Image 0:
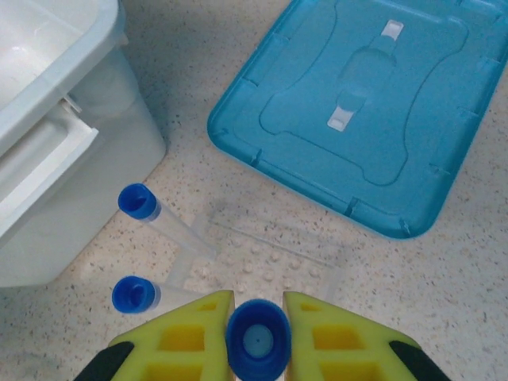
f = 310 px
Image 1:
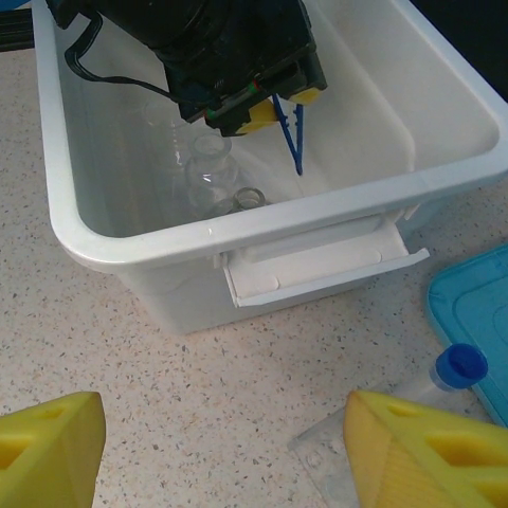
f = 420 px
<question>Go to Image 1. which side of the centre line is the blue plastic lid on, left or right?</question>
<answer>Right.</answer>
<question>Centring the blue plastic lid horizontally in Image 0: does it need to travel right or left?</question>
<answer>Right.</answer>
